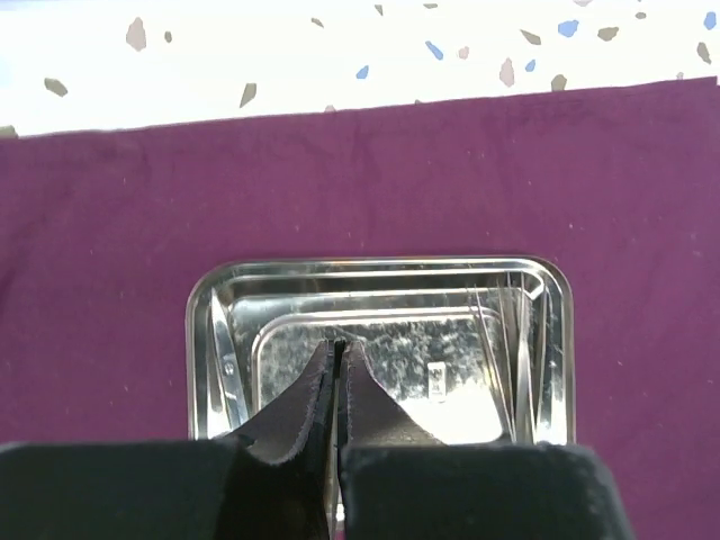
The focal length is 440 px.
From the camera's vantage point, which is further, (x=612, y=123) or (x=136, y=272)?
(x=612, y=123)

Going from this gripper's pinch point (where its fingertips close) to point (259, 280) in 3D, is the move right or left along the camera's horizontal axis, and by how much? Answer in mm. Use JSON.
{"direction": "left", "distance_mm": 57}

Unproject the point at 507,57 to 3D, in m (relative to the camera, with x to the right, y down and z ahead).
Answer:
(0.097, -0.149, 0.300)

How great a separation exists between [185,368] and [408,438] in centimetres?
25.5

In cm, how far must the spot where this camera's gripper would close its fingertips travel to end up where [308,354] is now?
12.9

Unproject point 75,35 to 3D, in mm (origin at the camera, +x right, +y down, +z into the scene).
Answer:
(-169, -138, 251)

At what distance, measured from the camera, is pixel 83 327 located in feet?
0.820

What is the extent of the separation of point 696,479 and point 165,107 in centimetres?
44.8

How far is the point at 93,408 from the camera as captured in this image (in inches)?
9.87

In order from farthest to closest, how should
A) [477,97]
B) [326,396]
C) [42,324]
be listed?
[477,97], [42,324], [326,396]

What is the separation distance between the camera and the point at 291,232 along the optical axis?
0.271 metres

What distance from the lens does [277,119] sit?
270mm

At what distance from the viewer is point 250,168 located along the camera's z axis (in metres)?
0.267

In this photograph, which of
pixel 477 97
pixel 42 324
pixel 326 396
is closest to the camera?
pixel 326 396

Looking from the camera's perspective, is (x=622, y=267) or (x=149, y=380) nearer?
(x=149, y=380)

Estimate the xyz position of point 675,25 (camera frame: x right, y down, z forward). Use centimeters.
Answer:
(23.0, -18.5, 32.4)

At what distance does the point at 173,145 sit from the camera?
0.259 m

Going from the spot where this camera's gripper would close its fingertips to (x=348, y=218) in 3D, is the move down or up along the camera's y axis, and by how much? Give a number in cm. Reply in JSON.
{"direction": "up", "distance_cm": 5.9}

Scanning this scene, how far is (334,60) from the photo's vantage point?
0.278 meters

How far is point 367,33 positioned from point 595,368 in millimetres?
277

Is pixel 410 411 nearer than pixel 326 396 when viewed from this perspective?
No

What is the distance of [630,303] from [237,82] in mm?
306

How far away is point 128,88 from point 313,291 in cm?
16.2

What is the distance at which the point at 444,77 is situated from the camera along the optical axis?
0.291 metres

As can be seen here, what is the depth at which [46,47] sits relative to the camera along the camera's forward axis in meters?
0.249

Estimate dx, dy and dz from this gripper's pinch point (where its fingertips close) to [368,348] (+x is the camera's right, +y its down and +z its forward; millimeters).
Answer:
(9, 23, 130)

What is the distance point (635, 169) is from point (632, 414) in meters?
0.177
